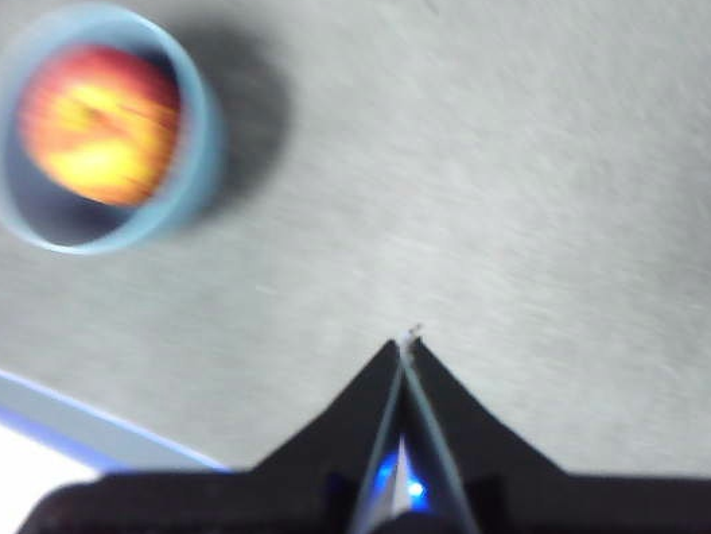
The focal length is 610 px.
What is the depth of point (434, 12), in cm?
31.5
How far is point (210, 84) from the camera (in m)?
0.35
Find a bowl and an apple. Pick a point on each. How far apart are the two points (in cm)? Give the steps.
Bowl: at (62, 221), depth ≈ 31.1 cm
Apple: at (101, 109), depth ≈ 28.4 cm
Gap in the image plane ≈ 6.1 cm
Depth gap = 31.1 - 28.4 = 2.7 cm
Total distance = sqrt(gap in the image plane^2 + depth gap^2) = sqrt(6.1^2 + 2.7^2) = 6.7 cm
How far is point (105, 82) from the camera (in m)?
0.28
